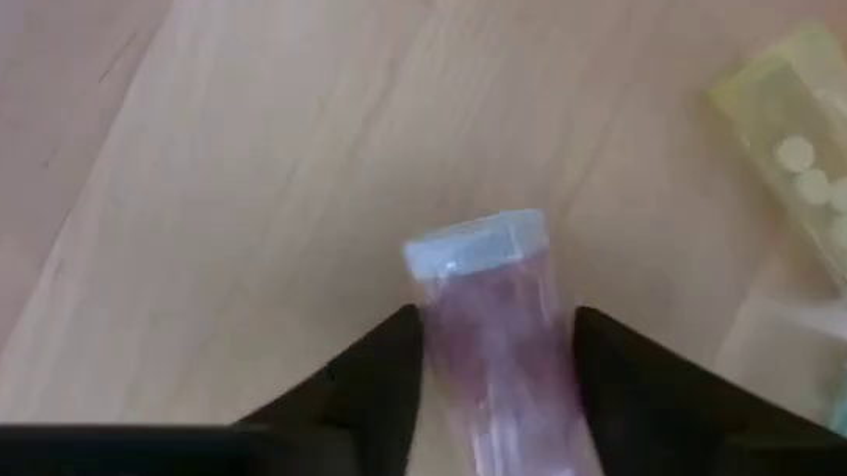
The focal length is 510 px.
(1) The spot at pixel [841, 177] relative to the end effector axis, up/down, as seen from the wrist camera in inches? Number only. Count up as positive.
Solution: 1.3
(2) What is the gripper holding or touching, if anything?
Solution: A purple container with a whitish top is between the black gripper fingers, and it looks to be held or about to be held.
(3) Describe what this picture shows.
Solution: A blurry close-up shows black gripper fingers around a purple container with a whitish top, over a pale wood-like surface, with a yellowish see-through item holding white round pieces at the right.
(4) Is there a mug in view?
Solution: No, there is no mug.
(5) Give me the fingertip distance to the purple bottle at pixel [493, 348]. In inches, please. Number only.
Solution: 0.3
